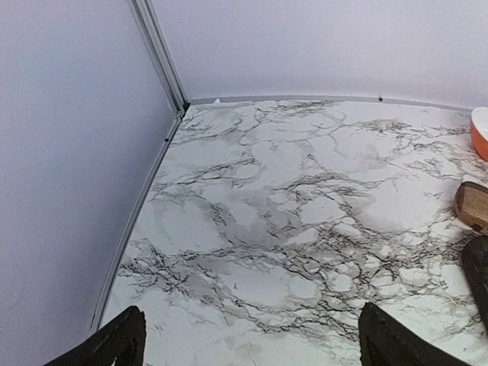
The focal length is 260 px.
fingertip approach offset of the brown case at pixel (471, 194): 16.2 centimetres
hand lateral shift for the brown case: 29.0 centimetres right
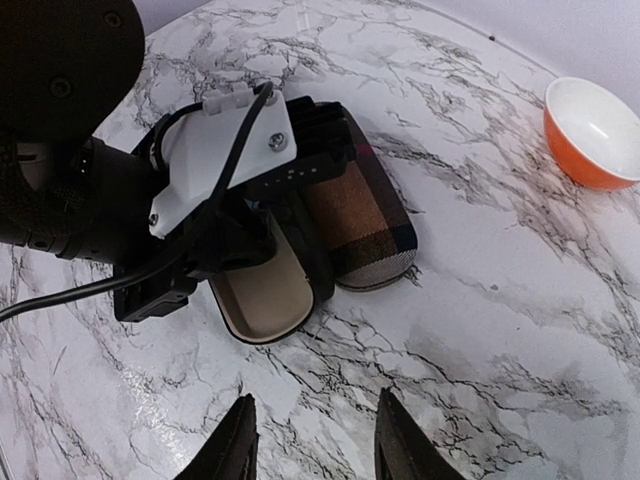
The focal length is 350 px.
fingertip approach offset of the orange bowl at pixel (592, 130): 19.7 centimetres
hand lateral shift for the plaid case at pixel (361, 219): 3.0 centimetres right
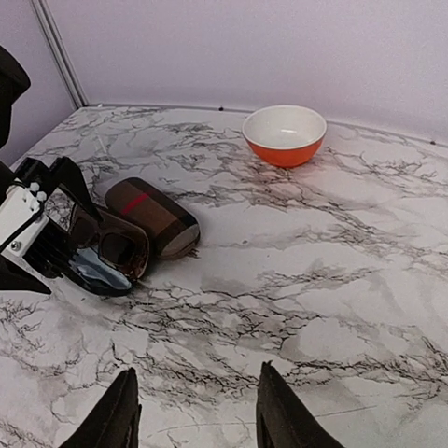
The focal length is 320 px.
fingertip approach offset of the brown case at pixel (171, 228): 25.3 centimetres
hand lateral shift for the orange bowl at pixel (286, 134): 13.7 centimetres right
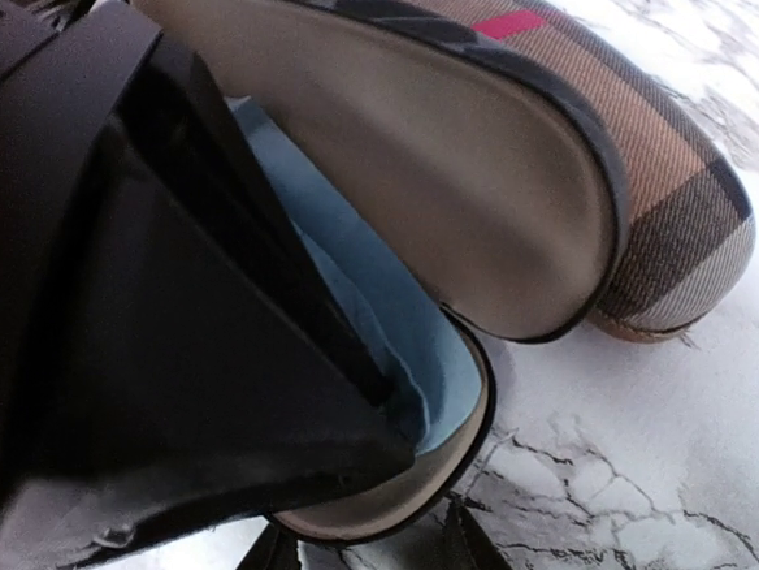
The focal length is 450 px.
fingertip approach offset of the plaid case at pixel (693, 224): 1.7 centimetres
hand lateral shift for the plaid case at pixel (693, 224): 7.1 centimetres right
